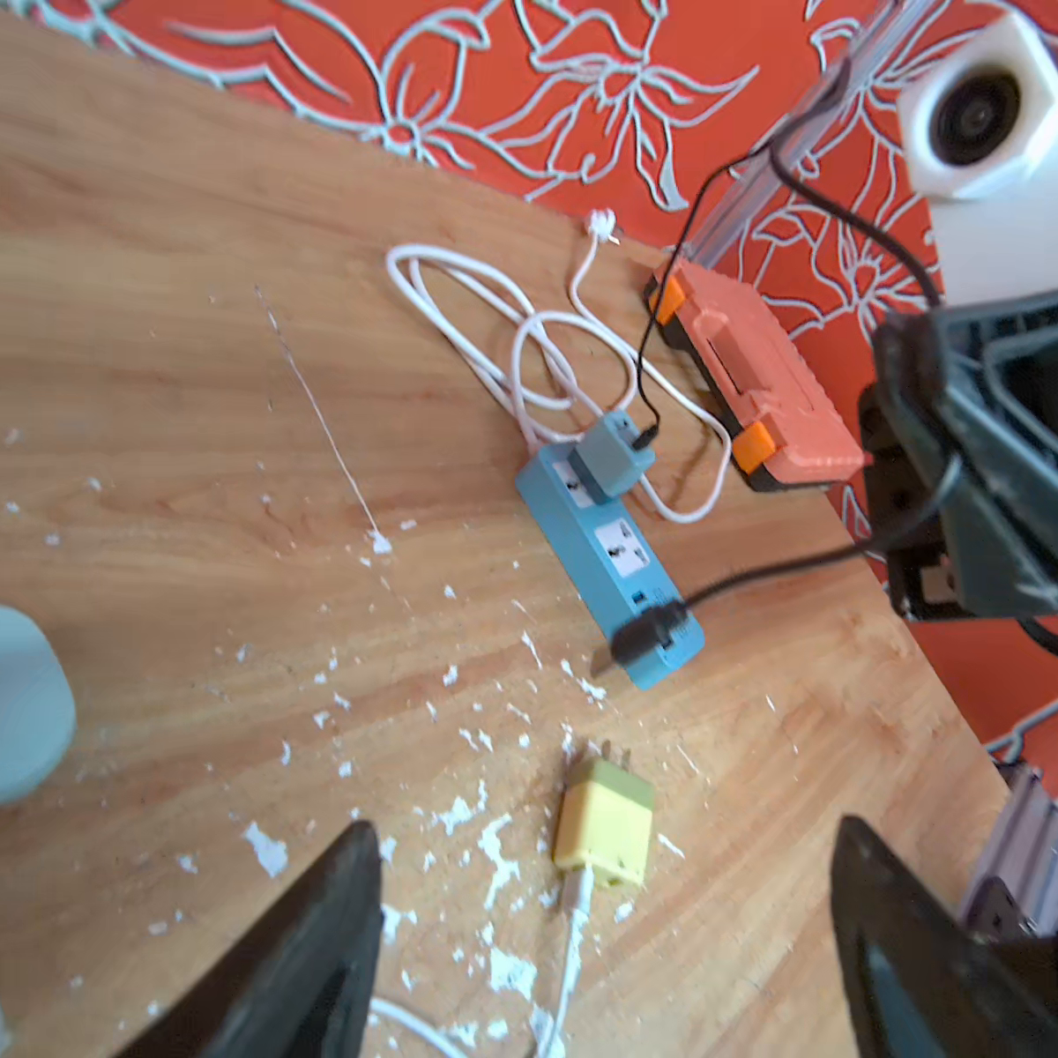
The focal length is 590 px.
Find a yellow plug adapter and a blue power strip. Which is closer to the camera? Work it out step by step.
Yellow plug adapter: at (601, 821), depth: about 28.0 cm
Blue power strip: at (595, 538), depth: about 37.7 cm
Depths: 28.0 < 37.7
Closer to the camera: yellow plug adapter
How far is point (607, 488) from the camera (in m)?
0.381
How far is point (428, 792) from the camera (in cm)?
26.6
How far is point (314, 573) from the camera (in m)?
0.288
